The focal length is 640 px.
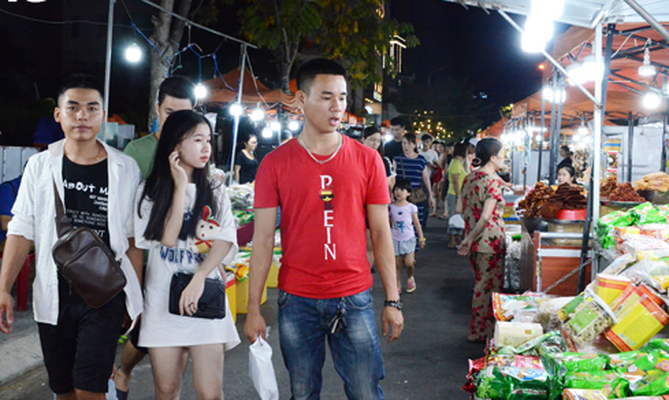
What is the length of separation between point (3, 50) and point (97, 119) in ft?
113

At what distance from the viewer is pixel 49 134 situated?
5142mm

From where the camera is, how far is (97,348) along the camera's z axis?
2961 mm

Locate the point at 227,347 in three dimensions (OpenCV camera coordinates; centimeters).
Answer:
(-59, 81, 347)

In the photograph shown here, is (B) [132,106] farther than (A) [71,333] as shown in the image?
Yes

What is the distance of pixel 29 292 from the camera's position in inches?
286

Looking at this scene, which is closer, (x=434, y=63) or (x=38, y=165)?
(x=38, y=165)

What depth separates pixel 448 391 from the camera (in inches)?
197

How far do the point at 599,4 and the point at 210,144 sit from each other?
4.18 m

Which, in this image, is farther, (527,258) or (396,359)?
(527,258)

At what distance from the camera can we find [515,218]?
969 cm

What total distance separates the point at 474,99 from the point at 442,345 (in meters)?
72.4

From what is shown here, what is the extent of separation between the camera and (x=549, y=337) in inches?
144

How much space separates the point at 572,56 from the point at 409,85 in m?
65.3

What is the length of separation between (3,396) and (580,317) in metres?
4.01

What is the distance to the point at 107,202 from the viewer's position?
3116mm

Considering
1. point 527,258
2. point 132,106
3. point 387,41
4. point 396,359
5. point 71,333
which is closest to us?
point 71,333

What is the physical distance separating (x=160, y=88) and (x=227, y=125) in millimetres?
24941

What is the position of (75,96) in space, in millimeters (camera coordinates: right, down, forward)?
(-1274, -509, 3083)

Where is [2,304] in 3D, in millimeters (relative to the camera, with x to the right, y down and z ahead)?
(-1630, 513, 3037)

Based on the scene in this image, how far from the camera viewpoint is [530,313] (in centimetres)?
445

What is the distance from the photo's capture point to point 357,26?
60.7 ft

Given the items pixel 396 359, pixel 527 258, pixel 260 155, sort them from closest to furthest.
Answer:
pixel 396 359, pixel 527 258, pixel 260 155
